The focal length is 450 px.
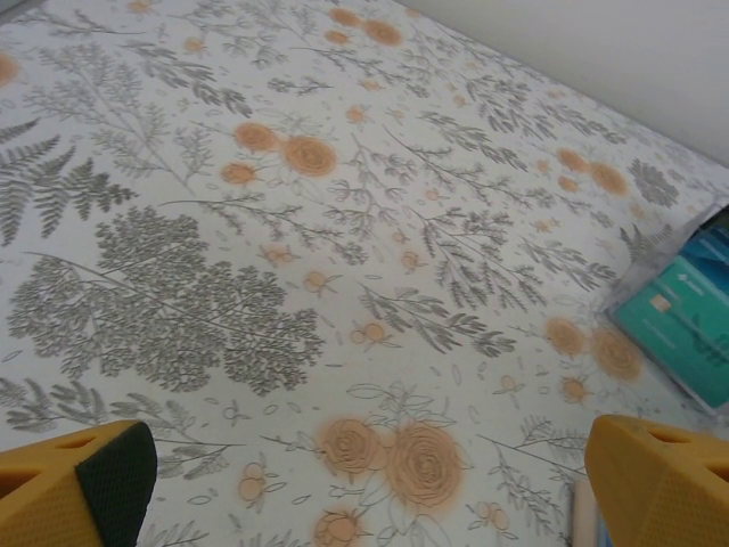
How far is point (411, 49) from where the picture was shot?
1.464 ft

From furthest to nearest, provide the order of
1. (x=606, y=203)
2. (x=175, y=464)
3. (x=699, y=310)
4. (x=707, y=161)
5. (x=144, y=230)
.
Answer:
(x=707, y=161) → (x=606, y=203) → (x=699, y=310) → (x=144, y=230) → (x=175, y=464)

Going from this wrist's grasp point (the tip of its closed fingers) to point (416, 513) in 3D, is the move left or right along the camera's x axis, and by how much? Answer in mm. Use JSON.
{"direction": "right", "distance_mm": 27}

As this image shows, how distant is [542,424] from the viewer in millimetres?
271

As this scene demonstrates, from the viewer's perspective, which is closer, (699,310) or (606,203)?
(699,310)

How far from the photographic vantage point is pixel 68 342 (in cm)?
21.8

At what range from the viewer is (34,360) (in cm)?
21.0

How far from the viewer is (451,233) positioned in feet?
1.085

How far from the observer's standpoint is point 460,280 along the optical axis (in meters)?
0.310

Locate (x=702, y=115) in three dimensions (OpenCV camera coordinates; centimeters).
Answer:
(41.4, -19.1, 53.7)

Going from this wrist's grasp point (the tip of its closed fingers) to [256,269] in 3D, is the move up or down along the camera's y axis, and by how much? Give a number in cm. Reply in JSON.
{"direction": "up", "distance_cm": 3.7}

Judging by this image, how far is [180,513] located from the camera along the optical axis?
0.642 feet

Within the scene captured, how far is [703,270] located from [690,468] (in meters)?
0.307

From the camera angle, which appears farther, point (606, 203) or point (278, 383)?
point (606, 203)

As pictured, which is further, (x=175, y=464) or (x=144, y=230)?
(x=144, y=230)

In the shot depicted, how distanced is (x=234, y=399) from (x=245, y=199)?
130mm

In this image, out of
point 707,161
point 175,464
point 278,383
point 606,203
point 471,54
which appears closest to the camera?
point 175,464

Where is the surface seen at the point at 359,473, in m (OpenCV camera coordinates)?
(0.000, 0.101, 0.226)

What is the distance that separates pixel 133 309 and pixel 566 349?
10.74 inches

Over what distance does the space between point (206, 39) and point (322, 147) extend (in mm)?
140

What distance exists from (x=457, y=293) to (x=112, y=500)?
251mm

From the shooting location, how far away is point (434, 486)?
9.19 inches

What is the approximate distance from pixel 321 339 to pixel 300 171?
0.418 ft

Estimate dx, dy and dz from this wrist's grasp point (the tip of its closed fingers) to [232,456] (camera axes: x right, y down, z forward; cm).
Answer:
(-6.3, 5.3, 12.0)

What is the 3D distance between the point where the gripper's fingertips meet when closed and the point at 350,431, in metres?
0.150

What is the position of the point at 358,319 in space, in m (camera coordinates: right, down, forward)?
(-0.001, 0.028, 0.271)

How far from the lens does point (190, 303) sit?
246 millimetres
